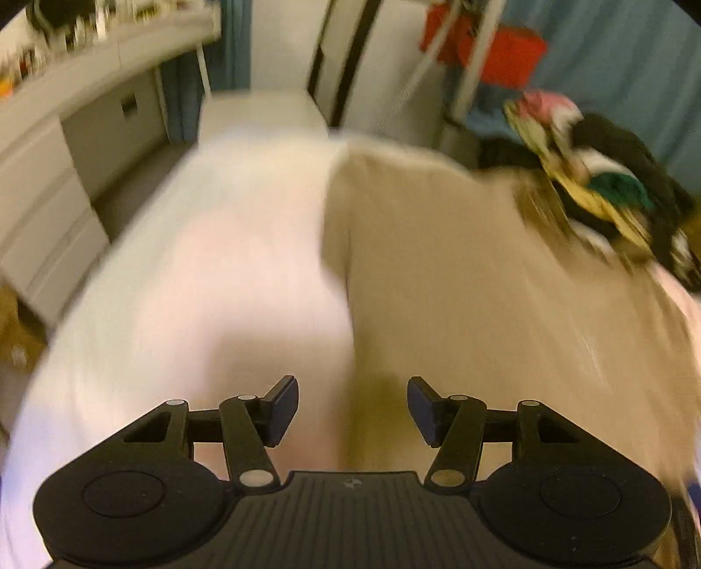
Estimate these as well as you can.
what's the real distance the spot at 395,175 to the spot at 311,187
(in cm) Straight line: 8.3 cm.
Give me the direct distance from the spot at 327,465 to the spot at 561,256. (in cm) 31.7 cm
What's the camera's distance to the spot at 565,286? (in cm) 28.8 cm from the camera.
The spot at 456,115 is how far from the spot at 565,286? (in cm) approx 60.9 cm
